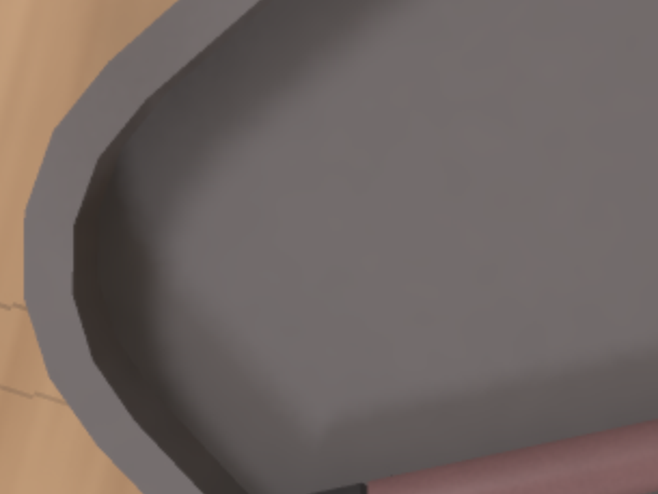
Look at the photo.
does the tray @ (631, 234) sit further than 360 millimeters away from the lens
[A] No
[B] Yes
A
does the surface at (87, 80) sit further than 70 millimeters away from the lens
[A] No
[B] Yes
B
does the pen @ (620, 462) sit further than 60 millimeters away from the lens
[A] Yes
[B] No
A
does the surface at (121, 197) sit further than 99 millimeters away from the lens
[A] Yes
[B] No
A
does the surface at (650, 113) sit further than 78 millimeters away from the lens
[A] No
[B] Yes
B
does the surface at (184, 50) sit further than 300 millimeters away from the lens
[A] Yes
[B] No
B
